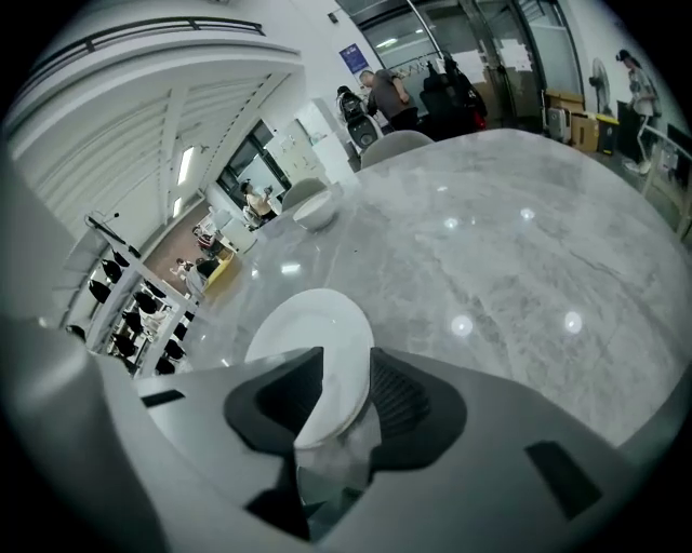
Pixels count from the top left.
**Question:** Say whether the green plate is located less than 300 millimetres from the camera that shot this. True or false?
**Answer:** I can't see the green plate here.

